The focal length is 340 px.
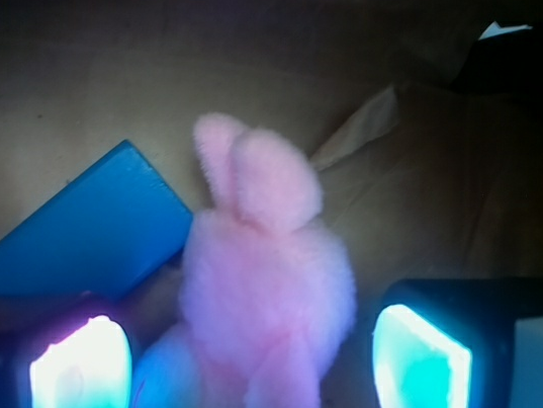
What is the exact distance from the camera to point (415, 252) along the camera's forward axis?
108 mm

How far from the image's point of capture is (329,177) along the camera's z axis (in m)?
0.103

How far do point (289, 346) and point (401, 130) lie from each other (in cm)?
7.8

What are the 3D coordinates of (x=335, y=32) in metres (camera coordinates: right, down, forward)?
(0.021, -0.054, 0.106)

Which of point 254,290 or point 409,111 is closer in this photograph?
point 254,290

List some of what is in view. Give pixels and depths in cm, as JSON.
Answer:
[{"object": "pink bunny", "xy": [264, 294], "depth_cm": 6.4}, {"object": "blue block", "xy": [83, 233], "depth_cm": 7.9}]

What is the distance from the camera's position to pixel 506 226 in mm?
105

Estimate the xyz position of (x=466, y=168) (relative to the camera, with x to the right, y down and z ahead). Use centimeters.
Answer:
(6.3, -1.1, 11.1)

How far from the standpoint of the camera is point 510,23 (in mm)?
94

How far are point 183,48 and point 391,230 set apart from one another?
0.087m

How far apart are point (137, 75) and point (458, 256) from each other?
11.7 centimetres

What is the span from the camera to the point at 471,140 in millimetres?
110

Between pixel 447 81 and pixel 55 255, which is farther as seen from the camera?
pixel 447 81

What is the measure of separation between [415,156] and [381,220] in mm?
24

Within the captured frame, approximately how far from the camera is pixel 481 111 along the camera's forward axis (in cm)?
10.7

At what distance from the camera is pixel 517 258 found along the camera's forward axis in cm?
10.4

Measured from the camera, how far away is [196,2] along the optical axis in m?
0.098
